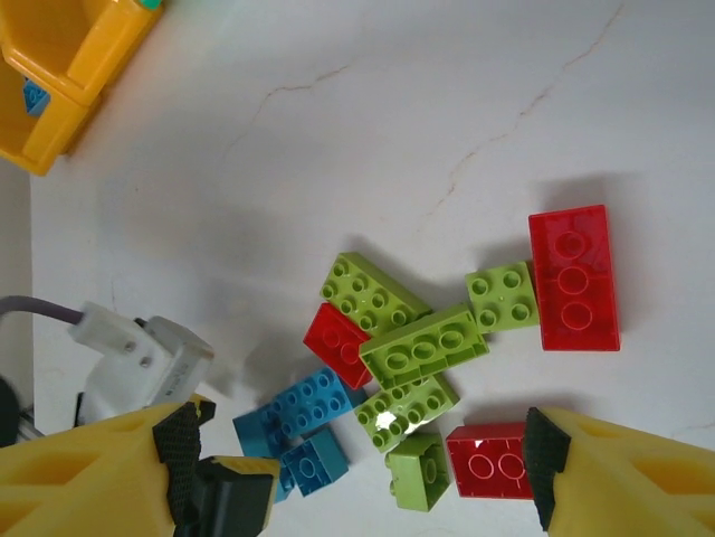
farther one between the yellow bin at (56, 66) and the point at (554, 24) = The yellow bin at (56, 66).
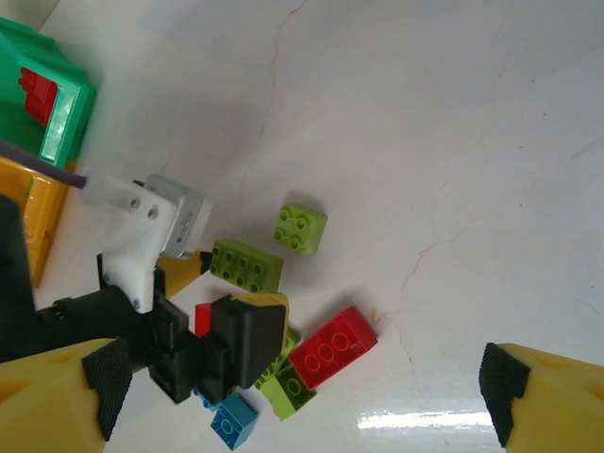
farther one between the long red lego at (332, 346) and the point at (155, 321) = The long red lego at (332, 346).
